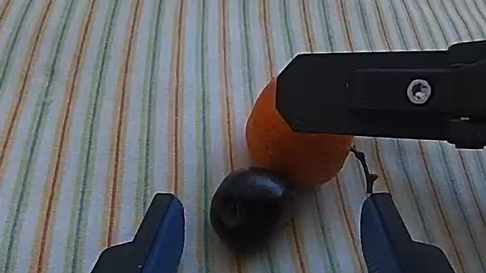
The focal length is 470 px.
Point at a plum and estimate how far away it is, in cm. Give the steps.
Location: (247, 209)
Edge pixels: (225, 243), (268, 171)
Size in pixels = √((268 - 225)² + (243 - 171)²) = 84 px
Real size ≈ 2.3 cm
Depth = focal length · real size / size in pixels = 470 · 2.3 / 84 = 12.9 cm
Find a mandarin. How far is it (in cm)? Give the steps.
Location: (293, 144)
Edge pixels: (250, 111), (333, 177)
Size in pixels = √((333 - 250)² + (177 - 111)²) = 106 px
Real size ≈ 3.1 cm
Depth = focal length · real size / size in pixels = 470 · 3.1 / 106 = 13.7 cm
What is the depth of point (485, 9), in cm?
25.5
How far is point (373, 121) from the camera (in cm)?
10.5
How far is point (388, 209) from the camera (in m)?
0.106
